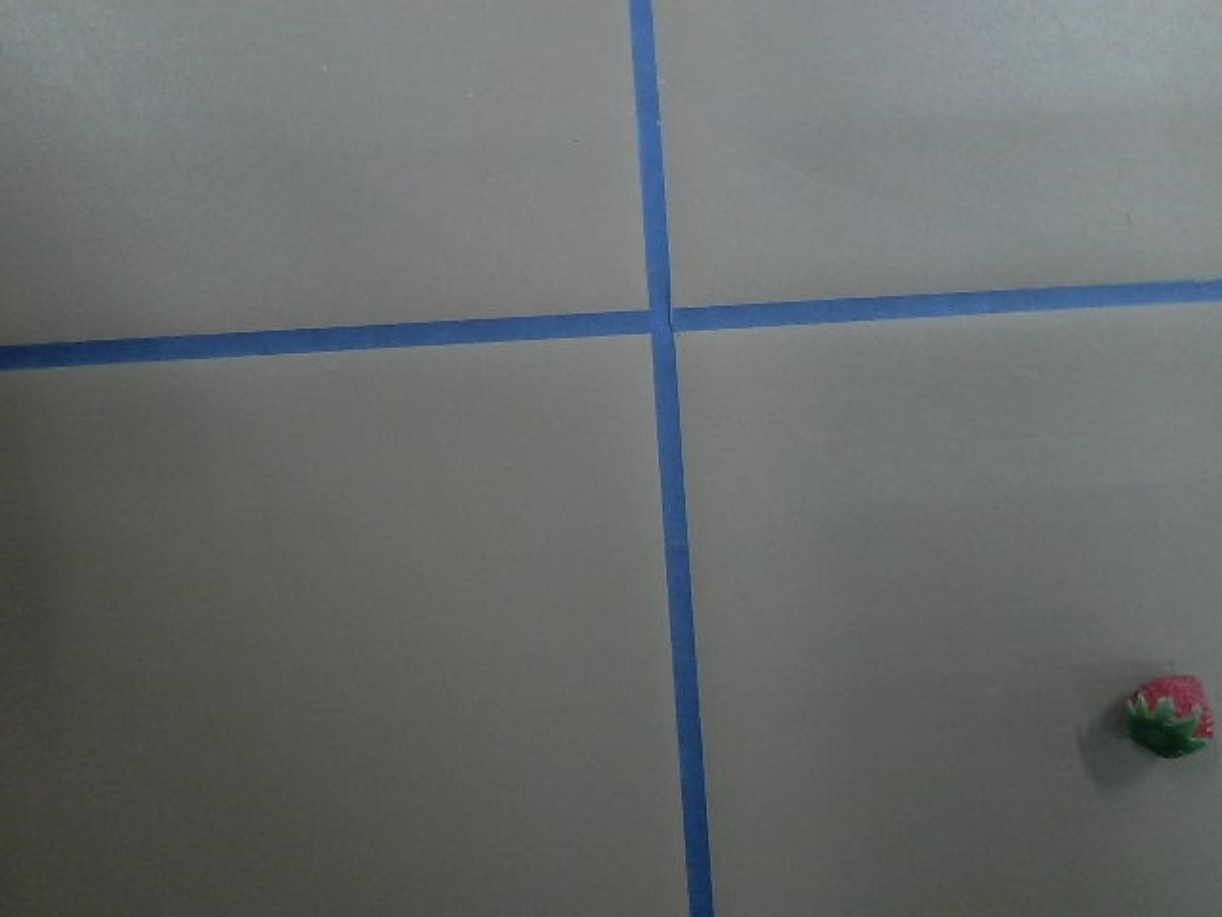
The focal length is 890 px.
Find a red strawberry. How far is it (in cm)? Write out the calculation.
Pixel: (1169, 707)
Opposite edges: (1164, 679), (1176, 755)
Size in pixels = √((1176 − 1164)² + (755 − 679)²) = 77 px
Actual size ≈ 2.9 cm
Distance from the camera = focal length × actual size ÷ size in pixels = 890 × 2.9 ÷ 77 = 33.5 cm
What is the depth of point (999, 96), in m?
0.381
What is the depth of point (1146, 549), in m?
0.376
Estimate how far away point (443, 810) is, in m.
0.360
